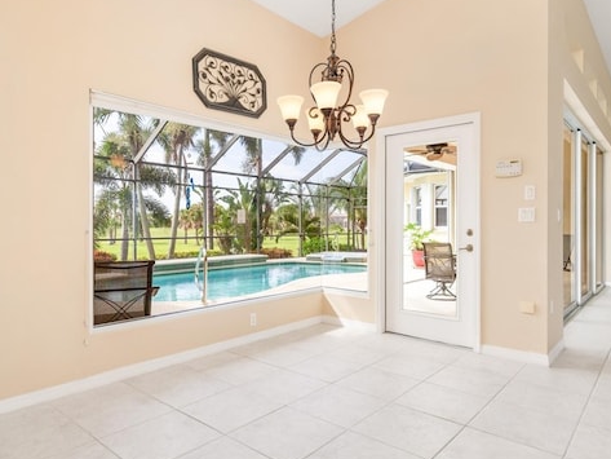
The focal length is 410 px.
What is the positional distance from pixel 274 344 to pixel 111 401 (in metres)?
1.68

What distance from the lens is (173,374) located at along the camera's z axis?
3.40 metres

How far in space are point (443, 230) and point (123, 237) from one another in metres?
3.48

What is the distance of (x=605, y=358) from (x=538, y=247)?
1.25 metres

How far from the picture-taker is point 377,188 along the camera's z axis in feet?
15.3

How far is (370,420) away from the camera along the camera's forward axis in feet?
8.50

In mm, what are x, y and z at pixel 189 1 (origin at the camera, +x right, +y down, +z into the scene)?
(-1026, -2011, 3650)

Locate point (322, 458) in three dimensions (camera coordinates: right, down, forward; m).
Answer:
(0.09, 1.20, 2.19)

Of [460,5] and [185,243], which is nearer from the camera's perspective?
[460,5]

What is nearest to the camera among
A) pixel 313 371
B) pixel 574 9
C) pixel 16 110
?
pixel 16 110

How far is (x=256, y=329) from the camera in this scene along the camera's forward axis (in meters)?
4.35

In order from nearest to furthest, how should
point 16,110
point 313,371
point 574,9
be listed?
point 16,110, point 313,371, point 574,9

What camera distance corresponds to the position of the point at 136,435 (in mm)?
2439

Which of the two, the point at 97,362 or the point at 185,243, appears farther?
the point at 185,243

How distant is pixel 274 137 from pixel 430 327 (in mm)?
2626

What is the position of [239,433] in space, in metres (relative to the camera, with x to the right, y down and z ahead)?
(-0.39, 1.20, 2.45)

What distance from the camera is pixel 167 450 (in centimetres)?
227

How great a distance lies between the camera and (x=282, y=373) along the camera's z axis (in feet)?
11.2

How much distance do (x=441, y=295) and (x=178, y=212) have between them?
3.35 metres

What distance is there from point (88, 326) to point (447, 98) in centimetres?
377

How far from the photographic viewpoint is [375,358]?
3.78 m

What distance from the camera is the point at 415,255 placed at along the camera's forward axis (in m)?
4.50

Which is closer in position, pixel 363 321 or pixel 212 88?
pixel 212 88
